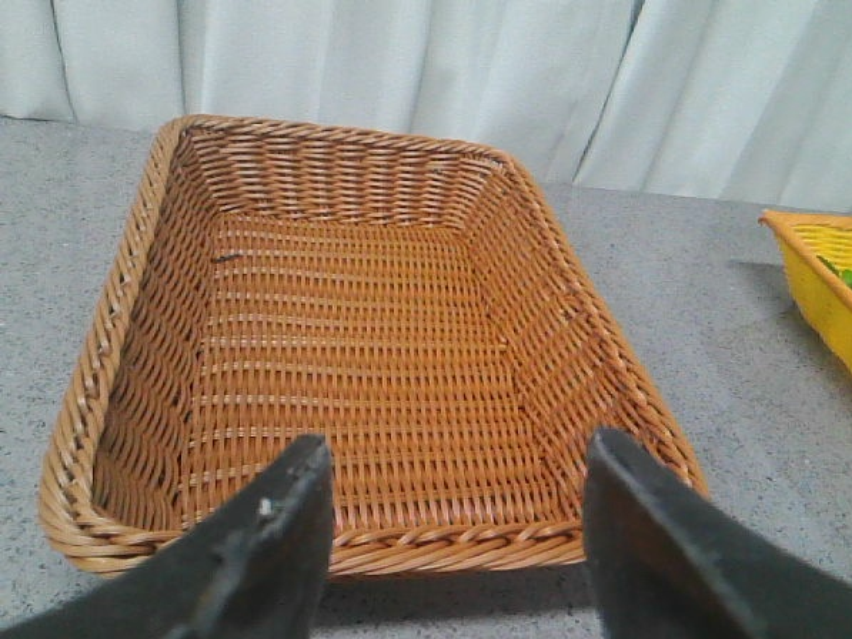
Question: Fingertips to the brown wicker basket located at (358, 548): how far?
Answer: 12.6 cm

